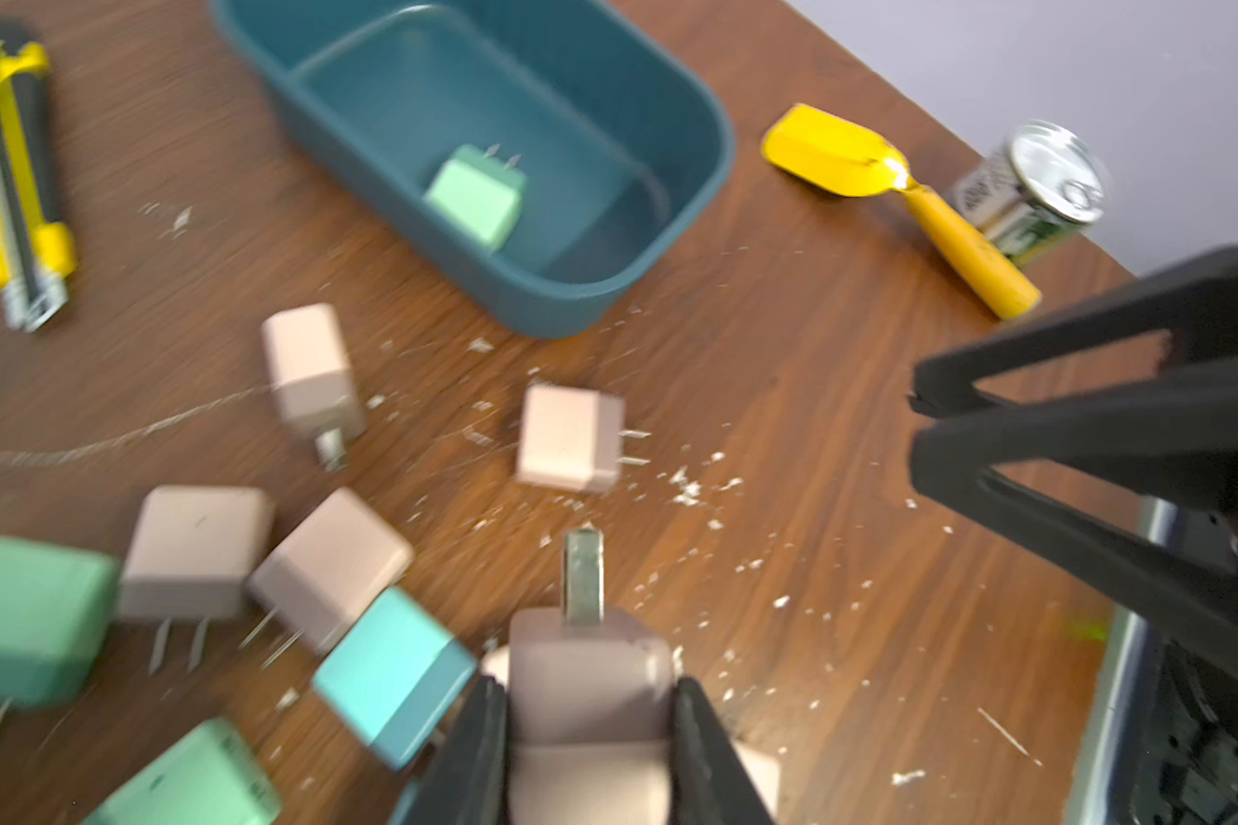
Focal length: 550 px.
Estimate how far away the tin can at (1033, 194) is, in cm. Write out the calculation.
Physical span ≈ 9.2 cm
Edge pixels: (985, 237), (1086, 148)
Apparent span = √((1086 − 985)² + (237 − 148)²) = 135 px
Distance = focal length × physical span ÷ apparent span = 550 × 9.2 ÷ 135 = 37.5 cm
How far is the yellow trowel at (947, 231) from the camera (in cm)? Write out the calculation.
Physical span ≈ 19.9 cm
Edge pixels: (781, 119), (1040, 294)
Apparent span = √((1040 − 781)² + (294 − 119)²) = 313 px
Distance = focal length × physical span ÷ apparent span = 550 × 19.9 ÷ 313 = 35.0 cm
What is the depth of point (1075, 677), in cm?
29.8
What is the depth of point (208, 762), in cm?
18.6
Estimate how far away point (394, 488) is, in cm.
25.4
